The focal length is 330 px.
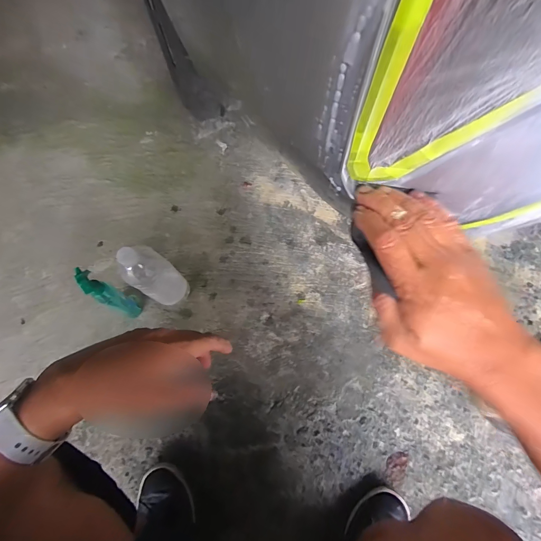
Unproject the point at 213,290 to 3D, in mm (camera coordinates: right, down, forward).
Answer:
(-139, 50, 797)

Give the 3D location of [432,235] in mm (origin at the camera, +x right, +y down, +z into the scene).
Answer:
(127, -27, 254)

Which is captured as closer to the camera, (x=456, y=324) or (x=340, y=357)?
(x=456, y=324)

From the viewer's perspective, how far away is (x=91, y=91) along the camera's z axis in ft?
3.354

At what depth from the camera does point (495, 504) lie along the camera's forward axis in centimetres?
63.7

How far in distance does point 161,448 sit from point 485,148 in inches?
29.53

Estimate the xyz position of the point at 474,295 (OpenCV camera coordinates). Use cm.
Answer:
(14.8, 1.8, 23.6)

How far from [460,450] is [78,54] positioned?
1.511 metres

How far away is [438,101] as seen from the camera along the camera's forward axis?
0.688 feet

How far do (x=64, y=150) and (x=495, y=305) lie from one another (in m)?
1.145

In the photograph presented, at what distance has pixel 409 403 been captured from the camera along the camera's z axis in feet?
2.304

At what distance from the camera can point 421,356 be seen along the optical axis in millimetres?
245

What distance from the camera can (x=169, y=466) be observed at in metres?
0.655

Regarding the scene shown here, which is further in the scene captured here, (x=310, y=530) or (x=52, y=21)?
(x=52, y=21)

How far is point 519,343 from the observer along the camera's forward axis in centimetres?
23.4

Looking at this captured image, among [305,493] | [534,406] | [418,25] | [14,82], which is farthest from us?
[14,82]

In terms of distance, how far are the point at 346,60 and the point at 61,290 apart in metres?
0.840

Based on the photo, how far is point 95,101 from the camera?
1023mm

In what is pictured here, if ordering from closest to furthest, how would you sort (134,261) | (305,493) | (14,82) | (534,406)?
1. (534,406)
2. (134,261)
3. (305,493)
4. (14,82)

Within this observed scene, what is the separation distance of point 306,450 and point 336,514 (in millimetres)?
124

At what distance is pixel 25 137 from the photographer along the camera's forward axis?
924 millimetres

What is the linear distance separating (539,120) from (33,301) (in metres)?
0.955

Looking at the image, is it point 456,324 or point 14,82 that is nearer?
point 456,324
